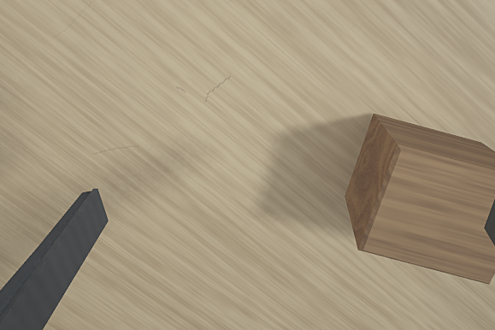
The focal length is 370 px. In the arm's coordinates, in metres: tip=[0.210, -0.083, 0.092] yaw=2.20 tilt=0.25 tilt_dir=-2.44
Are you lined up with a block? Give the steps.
Block: pixel (431, 197)
Where the gripper would land: (297, 108)
Error right in the picture ≈ 0.047 m
Error up in the picture ≈ -0.020 m
Picture right, in the arm's axes = (cos(yaw), sin(yaw)) = (cos(2.20), sin(2.20)) = (-0.589, 0.808)
Picture up, in the arm's axes = (-sin(yaw), cos(yaw)) = (-0.808, -0.589)
Move = error right · picture right + error up · picture up = 0.047 · (-0.589, 0.808) + (-0.020) · (-0.808, -0.589) = (-0.012, 0.050) m
Target = tip + move = (0.210, -0.083) + (-0.012, 0.050) = (0.198, -0.033) m
Length of the move = √((-0.012)² + 0.050²) = 0.051 m
Lined up (within 0.02 m)? 0.051 ≥ 0.02, so no
